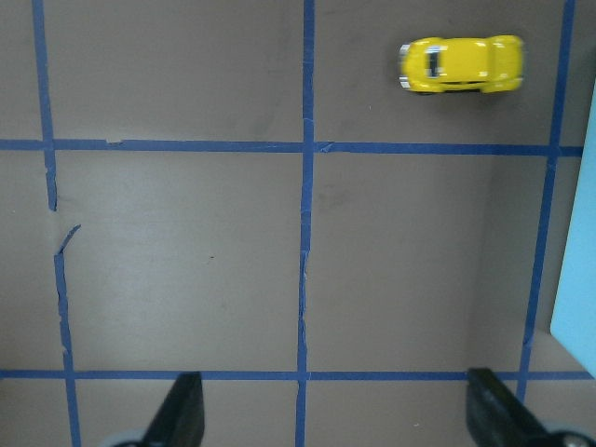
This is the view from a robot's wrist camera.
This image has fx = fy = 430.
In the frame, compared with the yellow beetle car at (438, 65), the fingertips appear lower.
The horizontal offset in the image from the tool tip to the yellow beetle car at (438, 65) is 4.2 in right.
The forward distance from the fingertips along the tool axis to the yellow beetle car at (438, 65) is 9.2 in.
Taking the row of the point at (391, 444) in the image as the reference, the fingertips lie above it.
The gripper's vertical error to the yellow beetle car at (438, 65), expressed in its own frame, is 6.7 in up.
